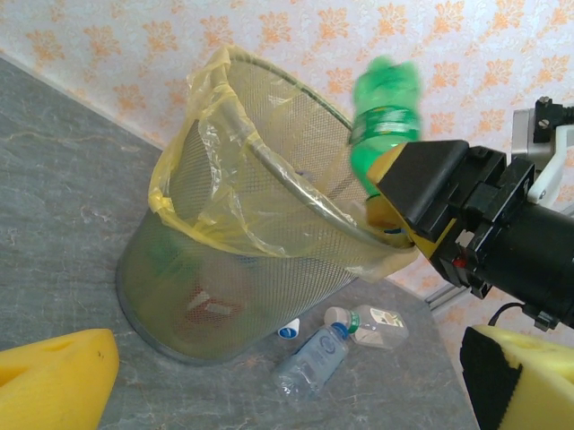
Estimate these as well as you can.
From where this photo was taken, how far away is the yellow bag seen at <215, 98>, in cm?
25.8 cm.

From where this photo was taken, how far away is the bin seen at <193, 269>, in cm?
32.3 cm.

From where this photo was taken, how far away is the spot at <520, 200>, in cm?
20.4 cm.

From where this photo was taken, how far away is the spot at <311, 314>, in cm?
61.6 cm.

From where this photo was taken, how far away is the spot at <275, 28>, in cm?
57.0 cm.

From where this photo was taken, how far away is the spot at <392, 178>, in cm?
22.9 cm.

